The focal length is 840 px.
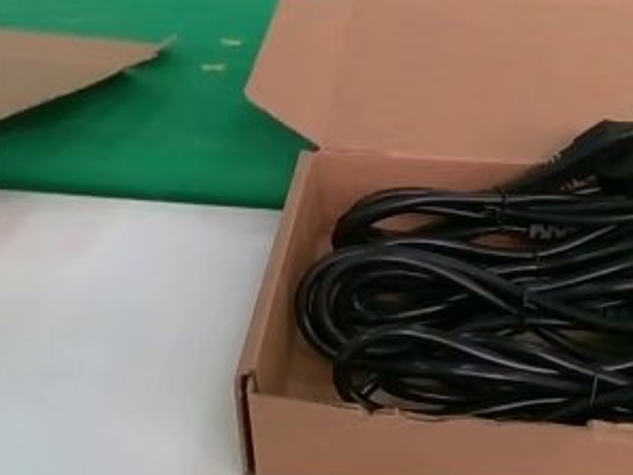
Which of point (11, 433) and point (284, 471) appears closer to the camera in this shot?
point (284, 471)

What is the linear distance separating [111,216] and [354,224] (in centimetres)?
15.3

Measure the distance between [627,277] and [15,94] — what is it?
39.4cm

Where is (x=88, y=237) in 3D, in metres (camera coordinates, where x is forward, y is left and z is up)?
(0.472, 0.124, 0.000)

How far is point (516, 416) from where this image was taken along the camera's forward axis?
31.7cm

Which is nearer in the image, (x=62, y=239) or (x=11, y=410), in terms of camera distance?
(x=11, y=410)

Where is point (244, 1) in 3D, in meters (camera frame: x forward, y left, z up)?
(0.762, 0.064, 0.214)

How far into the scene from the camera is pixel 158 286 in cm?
43.2

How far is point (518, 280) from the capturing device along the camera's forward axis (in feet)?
1.204

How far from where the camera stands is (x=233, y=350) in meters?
0.388

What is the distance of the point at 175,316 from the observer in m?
0.411

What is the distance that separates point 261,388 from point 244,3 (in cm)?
52.8

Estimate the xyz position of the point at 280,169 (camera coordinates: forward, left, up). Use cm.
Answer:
(50.9, 2.1, 4.1)

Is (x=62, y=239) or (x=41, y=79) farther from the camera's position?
(x=41, y=79)

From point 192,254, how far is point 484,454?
21.3cm

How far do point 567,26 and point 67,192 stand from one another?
1.076 feet

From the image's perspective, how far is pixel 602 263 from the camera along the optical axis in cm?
37.0

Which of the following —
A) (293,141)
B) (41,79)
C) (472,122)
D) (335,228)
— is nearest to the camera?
(335,228)

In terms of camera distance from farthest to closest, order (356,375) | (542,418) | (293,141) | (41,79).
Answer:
(41,79)
(293,141)
(356,375)
(542,418)

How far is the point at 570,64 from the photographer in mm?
491

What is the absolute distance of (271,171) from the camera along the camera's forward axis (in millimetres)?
507

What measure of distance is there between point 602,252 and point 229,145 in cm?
25.2

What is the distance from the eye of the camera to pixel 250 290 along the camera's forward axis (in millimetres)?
426
